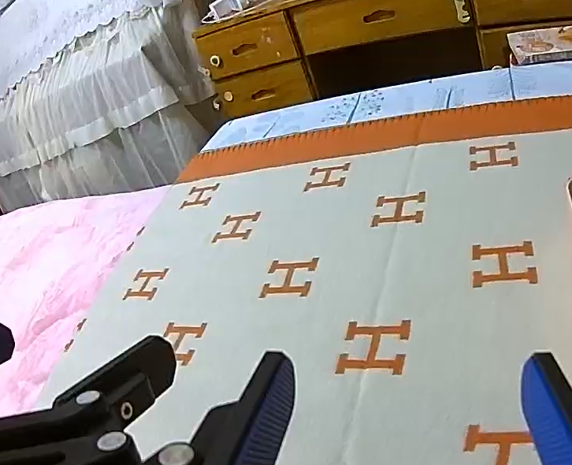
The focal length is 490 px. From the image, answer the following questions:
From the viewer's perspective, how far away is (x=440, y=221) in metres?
0.382

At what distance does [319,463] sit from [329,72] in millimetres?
1303

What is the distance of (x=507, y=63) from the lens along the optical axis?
1.109 meters

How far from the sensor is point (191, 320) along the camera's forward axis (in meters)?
0.412

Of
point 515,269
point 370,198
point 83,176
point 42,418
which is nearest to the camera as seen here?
point 42,418

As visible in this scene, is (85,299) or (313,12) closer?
(85,299)

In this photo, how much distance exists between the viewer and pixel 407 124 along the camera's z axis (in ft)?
1.750

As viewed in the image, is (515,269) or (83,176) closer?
(515,269)

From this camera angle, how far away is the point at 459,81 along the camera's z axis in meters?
0.584

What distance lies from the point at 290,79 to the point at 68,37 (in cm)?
94.4

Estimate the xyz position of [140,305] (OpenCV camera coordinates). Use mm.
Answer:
(-147, 70, 461)

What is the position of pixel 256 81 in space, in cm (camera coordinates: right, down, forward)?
(-10.5, -46.0, 144.3)

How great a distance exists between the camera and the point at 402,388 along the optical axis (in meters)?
0.275

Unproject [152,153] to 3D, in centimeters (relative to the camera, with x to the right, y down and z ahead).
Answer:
(-47.7, -27.0, 163.6)

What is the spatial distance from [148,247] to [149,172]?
1.215 m

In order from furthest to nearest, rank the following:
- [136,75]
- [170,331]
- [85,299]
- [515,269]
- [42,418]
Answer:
[136,75] → [85,299] → [170,331] → [515,269] → [42,418]

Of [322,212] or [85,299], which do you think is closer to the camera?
[322,212]

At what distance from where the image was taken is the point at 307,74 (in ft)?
4.501

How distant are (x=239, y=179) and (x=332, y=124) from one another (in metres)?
0.141

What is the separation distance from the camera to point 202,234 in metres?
0.517

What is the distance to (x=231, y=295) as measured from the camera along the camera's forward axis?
0.416 metres

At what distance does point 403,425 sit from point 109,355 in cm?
28.6

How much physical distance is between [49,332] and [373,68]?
1110 millimetres
